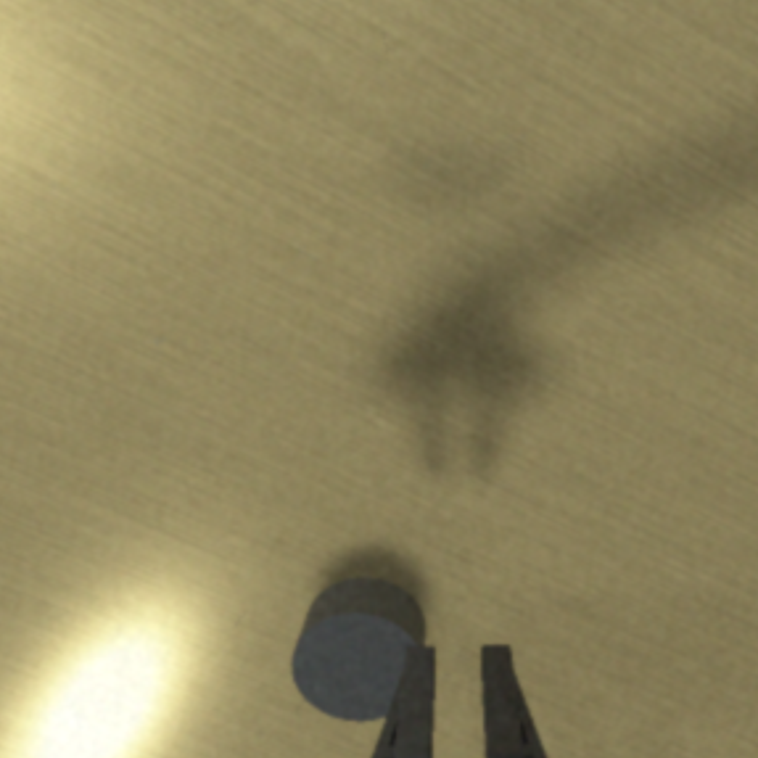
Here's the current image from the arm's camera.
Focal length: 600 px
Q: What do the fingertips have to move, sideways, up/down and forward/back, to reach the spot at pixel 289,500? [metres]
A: 0.049 metres to the left / 0.015 metres up / 0.046 metres forward
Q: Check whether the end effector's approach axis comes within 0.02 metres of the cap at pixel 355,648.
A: no
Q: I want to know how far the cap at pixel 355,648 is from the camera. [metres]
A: 0.171 metres
